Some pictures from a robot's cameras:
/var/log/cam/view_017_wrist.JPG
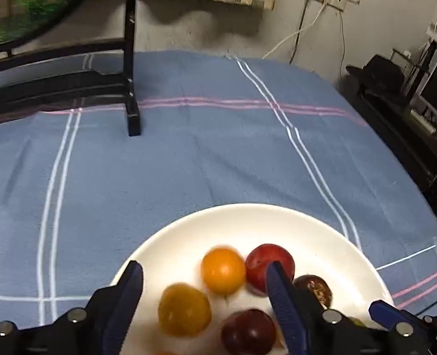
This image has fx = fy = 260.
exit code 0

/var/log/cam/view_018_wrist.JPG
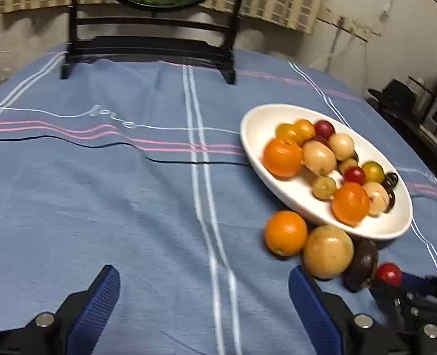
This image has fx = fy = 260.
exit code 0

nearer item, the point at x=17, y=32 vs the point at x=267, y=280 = point at x=267, y=280
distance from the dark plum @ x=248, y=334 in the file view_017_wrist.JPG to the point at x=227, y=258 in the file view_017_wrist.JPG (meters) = 0.060
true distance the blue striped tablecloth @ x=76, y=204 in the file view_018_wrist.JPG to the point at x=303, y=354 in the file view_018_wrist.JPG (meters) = 0.226
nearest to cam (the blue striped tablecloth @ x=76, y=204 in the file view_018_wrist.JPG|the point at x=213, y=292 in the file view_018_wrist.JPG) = point at x=213, y=292 in the file view_018_wrist.JPG
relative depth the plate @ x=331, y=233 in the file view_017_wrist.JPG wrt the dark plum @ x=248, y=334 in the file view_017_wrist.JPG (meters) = 0.083
